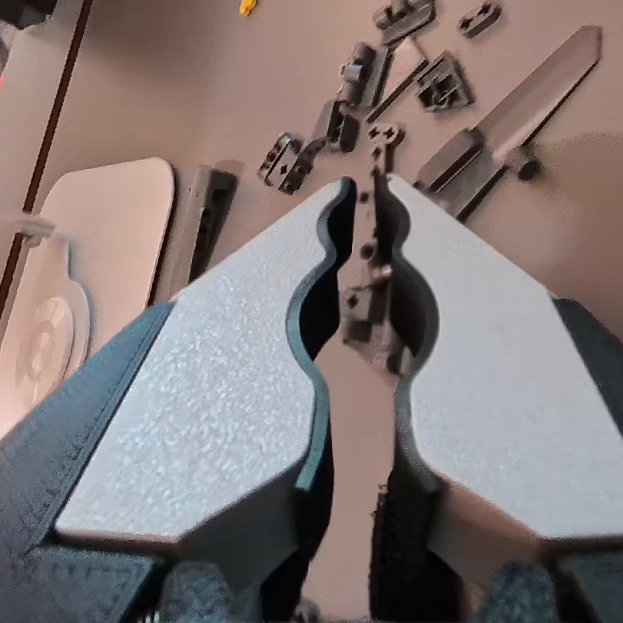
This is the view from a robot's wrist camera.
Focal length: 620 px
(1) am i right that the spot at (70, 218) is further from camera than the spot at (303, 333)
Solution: yep
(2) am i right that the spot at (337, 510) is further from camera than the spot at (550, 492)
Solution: yep
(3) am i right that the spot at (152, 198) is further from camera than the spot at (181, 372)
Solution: yep
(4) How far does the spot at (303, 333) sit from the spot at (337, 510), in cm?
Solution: distance from the spot at (337, 510) to the spot at (303, 333) is roughly 12.7 cm
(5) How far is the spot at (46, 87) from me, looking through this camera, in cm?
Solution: Looking through the camera, the spot at (46, 87) is about 50.4 cm away.
